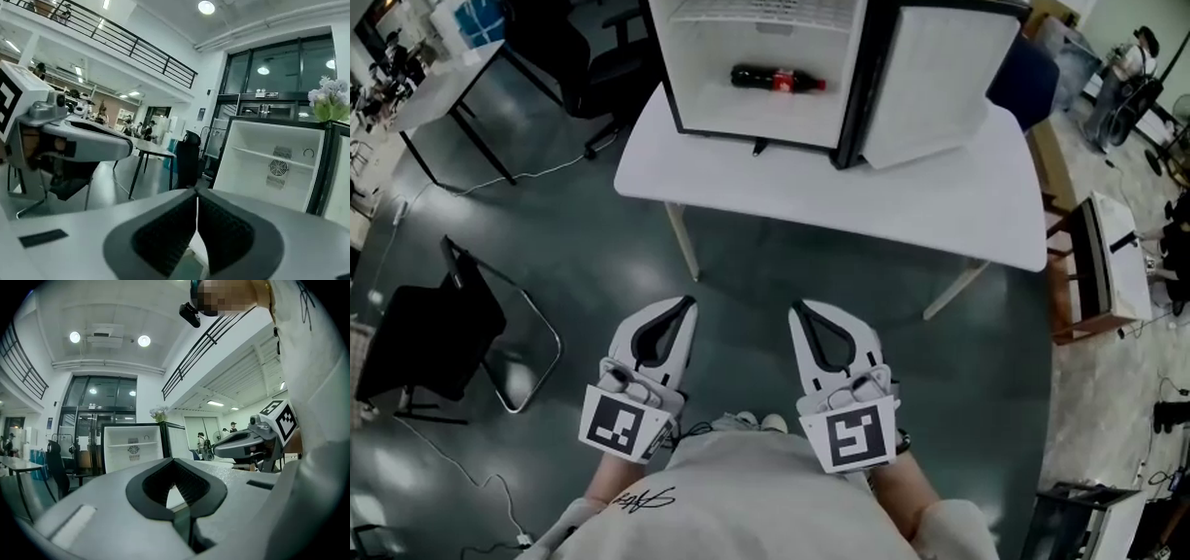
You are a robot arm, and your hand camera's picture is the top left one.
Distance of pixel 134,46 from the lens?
~3.99 metres.
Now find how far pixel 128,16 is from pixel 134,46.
~1.11 metres.
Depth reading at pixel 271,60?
~3.26 metres.
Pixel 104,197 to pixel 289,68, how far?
~4.79 metres.
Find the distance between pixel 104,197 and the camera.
~1.87 metres.
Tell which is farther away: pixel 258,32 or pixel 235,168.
Pixel 258,32.
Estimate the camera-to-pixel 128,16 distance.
~3.71 metres.
